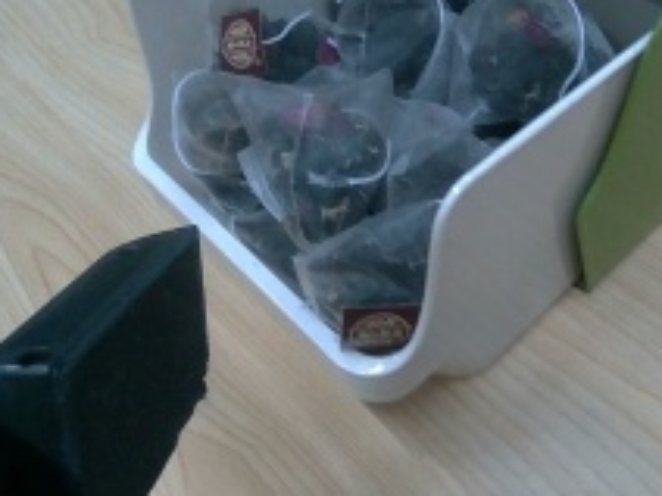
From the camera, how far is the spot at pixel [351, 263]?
Approximately 163 mm.
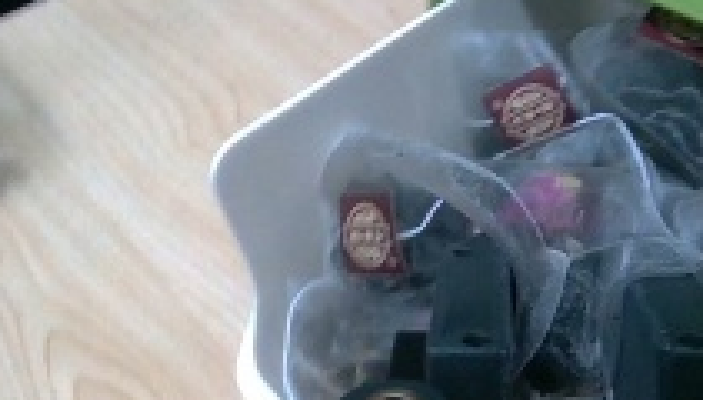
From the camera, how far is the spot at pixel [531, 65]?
Approximately 188 mm.
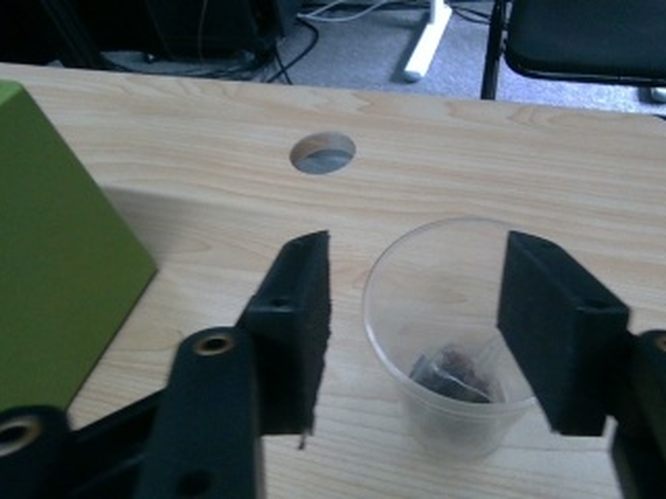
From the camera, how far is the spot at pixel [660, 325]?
Approximately 216 mm.
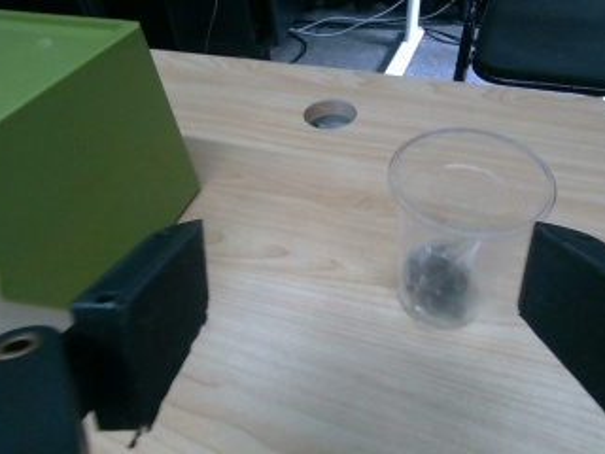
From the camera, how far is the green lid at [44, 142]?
Approximately 196 mm.
